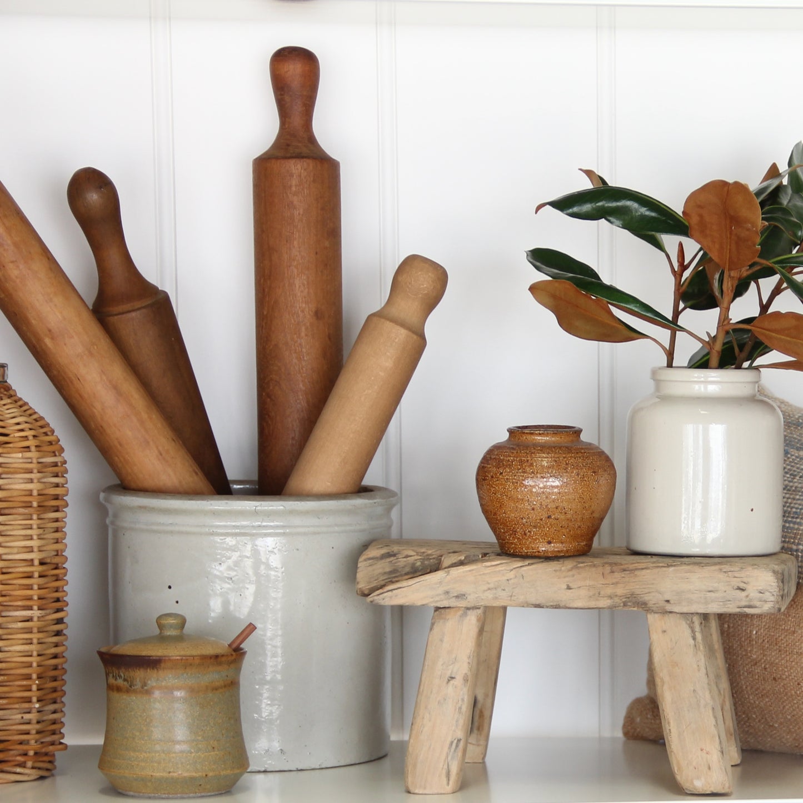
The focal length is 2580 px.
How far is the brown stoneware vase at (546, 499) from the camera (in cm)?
177.1
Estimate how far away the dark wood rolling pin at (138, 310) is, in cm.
188.9
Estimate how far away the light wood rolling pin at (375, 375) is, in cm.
183.6
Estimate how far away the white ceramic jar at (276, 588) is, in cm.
181.2
